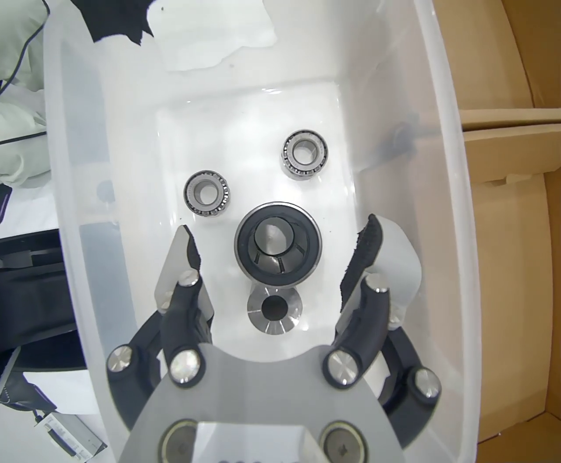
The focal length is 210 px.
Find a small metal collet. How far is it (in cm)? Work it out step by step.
Location: (275, 308)
Edges: (247, 308), (301, 313)
Apparent size = sqrt((301 - 247)**2 + (313 - 308)**2) = 54 px
Real size ~ 3.7 cm
Distance = focal length * real size / apparent size = 210 * 3.7 / 54 = 14.4 cm
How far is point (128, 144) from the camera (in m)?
0.186
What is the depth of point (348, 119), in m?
0.182
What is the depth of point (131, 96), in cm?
17.0
